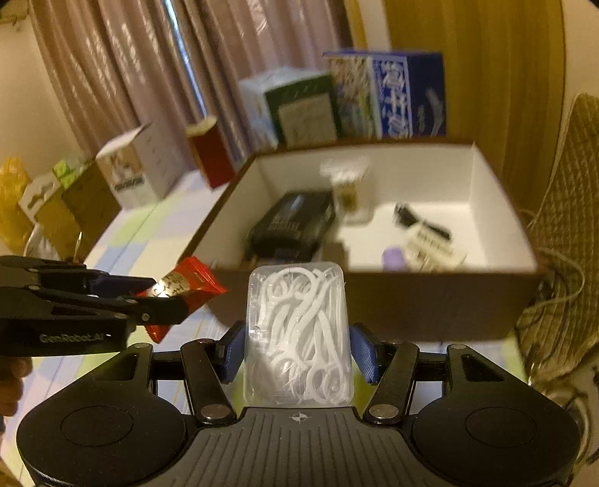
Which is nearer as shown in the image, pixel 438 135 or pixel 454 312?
pixel 454 312

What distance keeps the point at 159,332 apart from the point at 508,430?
0.197 m

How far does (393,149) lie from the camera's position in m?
0.380

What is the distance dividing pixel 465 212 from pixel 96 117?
6.707ft

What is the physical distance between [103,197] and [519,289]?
5.249 ft

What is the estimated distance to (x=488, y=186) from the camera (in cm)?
30.2

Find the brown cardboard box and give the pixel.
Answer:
[434,301]

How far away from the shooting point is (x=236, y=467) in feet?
0.126

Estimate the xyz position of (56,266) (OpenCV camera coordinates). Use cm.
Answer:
(-17.9, 1.4, 15.5)

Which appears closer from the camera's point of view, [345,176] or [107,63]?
[345,176]

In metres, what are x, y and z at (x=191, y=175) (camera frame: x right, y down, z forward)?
(-0.297, -0.191, 0.742)

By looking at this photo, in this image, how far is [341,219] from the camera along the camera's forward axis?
44.6 centimetres

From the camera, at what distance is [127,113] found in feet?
4.345

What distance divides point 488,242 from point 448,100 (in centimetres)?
40.8

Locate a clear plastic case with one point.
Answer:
(297,332)

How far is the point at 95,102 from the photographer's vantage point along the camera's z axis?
1.329 m

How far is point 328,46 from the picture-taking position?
1.132 meters

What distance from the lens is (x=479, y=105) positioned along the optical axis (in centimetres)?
52.7

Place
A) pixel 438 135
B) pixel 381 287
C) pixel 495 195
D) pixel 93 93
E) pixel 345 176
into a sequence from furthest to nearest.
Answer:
pixel 93 93
pixel 438 135
pixel 345 176
pixel 495 195
pixel 381 287
